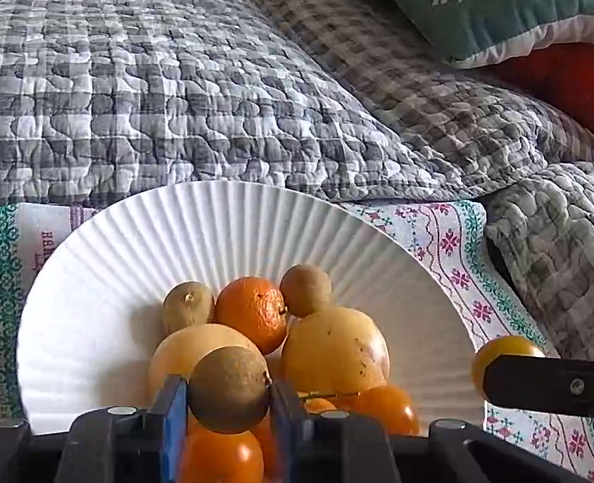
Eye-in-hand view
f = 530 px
How much extra depth does the point at [344, 189] have over the brown round fruit near [229, 391]?
about 8.1 inches
For this image, determine the depth of the white ribbed plate near [103, 280].
about 9.1 inches
Depth to the point at [236, 353], please.
about 5.9 inches
Estimate the real-world distance between the white ribbed plate near [103, 280] and the brown round fruit near [229, 391].
about 4.6 inches
How far away does the point at [188, 96] sit from the point where this was shot?
about 12.9 inches
